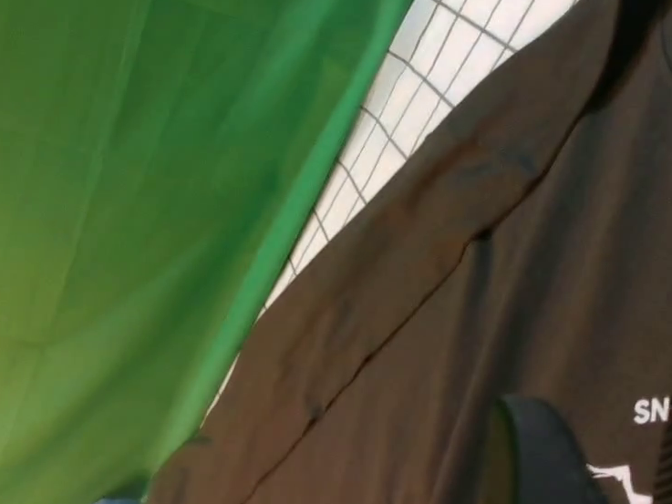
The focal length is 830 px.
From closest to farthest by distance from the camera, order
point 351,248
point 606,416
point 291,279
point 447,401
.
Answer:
point 606,416 → point 447,401 → point 351,248 → point 291,279

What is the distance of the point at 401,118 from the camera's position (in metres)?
0.59

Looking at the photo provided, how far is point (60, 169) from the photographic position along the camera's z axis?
2.014 ft

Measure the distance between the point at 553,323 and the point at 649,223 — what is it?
6.1 centimetres

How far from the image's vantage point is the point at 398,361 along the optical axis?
18.76 inches

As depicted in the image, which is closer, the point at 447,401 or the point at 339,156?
the point at 447,401

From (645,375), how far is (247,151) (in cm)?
40.5

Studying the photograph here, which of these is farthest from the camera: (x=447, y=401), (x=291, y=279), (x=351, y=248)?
(x=291, y=279)

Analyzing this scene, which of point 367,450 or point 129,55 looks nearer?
point 367,450

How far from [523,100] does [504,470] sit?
0.37 m

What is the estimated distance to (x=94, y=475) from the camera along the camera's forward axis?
75.0 centimetres

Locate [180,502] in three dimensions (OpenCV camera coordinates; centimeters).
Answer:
(-13.1, 21.2, 70.0)

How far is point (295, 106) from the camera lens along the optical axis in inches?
25.23

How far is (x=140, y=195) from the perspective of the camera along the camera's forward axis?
64.0 centimetres

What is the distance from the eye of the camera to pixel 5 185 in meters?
0.61

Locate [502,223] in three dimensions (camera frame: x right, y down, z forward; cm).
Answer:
(8.5, -1.5, 42.8)

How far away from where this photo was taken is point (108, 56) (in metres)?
0.59

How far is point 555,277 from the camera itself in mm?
378

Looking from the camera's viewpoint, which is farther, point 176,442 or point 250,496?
point 176,442

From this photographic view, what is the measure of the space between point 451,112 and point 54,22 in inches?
11.21

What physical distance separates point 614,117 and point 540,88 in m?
0.06

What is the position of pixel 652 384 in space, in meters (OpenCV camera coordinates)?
(0.116, 0.048, 0.310)

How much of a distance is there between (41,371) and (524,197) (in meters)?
0.45
